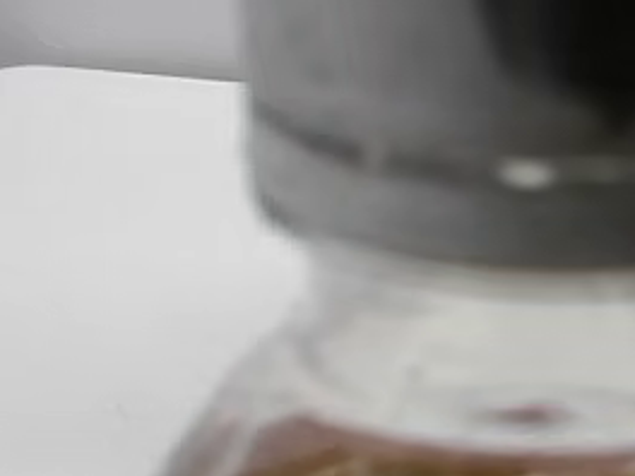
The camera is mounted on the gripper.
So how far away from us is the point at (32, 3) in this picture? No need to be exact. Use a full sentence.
The point at (32, 3) sits 28 inches from the camera.

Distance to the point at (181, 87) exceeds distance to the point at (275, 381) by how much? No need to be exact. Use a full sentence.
From the camera, the point at (181, 87) is more distant than the point at (275, 381) by 11 inches.

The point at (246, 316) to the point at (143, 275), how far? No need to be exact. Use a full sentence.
Between the point at (246, 316) and the point at (143, 275), the distance is 2 inches.

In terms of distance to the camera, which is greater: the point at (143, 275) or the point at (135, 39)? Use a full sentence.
When the point at (143, 275) and the point at (135, 39) are compared by camera distance, the farther is the point at (135, 39).

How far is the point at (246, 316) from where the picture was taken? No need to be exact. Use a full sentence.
Seen from the camera, the point at (246, 316) lies at a depth of 17 inches.

